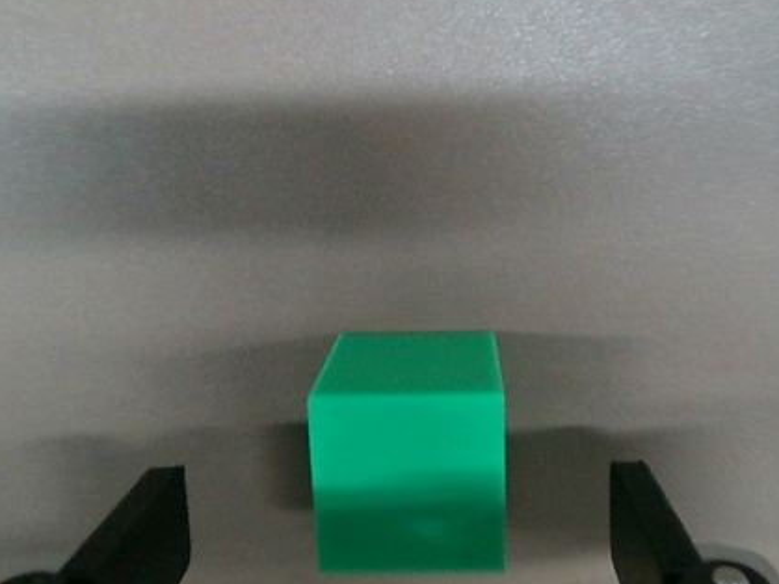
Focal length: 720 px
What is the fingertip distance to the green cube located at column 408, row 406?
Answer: Roughly 4.3 centimeters.
